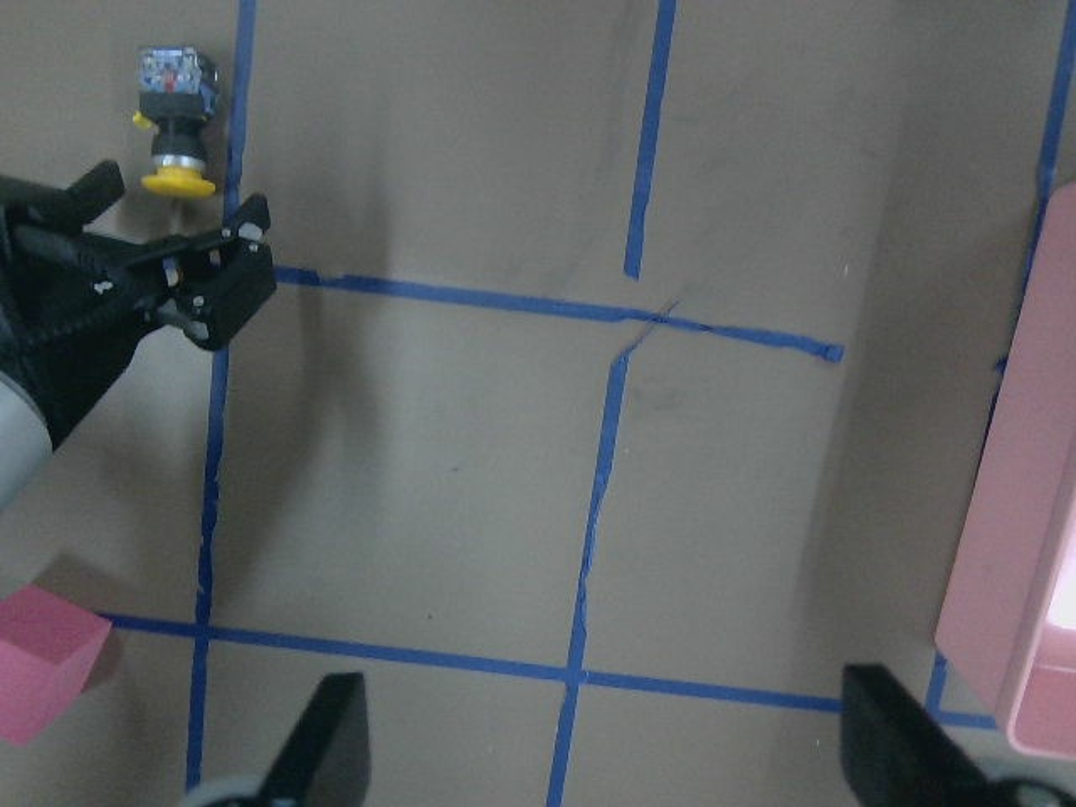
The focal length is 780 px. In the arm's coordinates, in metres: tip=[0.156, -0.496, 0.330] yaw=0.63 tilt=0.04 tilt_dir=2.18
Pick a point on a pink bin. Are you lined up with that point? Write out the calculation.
Pink bin: pixel (1006, 629)
Going straight down, the gripper lands at: (562, 460)
Offset right in the picture ≈ 0.240 m
Offset up in the picture ≈ -0.090 m
Picture right, in the arm's axes = (cos(yaw), sin(yaw)) = (cos(0.63), sin(0.63)) = (0.808, 0.589)
Picture up, in the arm's axes = (-sin(yaw), cos(yaw)) = (-0.589, 0.808)
Move = offset right × picture right + offset up × picture up = 0.240 × (0.808, 0.589) + (-0.090) × (-0.589, 0.808) = (0.247, 0.069) m
Target = tip + move = (0.156, -0.496) + (0.247, 0.069) = (0.403, -0.427) m
Distance to move = √(0.247² + 0.069²) = 0.256 m
Lined up (within 0.02 m)? 0.256 ≥ 0.02, so no
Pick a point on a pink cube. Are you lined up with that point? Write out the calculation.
Pink cube: pixel (51, 639)
Going straight down, the gripper lands at: (562, 460)
Offset right in the picture ≈ -0.313 m
Offset up in the picture ≈ -0.098 m
Picture right, in the arm's axes = (cos(yaw), sin(yaw)) = (cos(0.63), sin(0.63)) = (0.808, 0.589)
Picture up, in the arm's axes = (-sin(yaw), cos(yaw)) = (-0.589, 0.808)
Move = offset right × picture right + offset up × picture up = -0.313 × (0.808, 0.589) + (-0.098) × (-0.589, 0.808) = (-0.195, -0.264) m
Target = tip + move = (0.156, -0.496) + (-0.195, -0.264) = (-0.039, -0.760) m
Distance to move = √((-0.195)² + (-0.264)²) = 0.328 m
Lined up (within 0.02 m)? 0.328 ≥ 0.02, so no
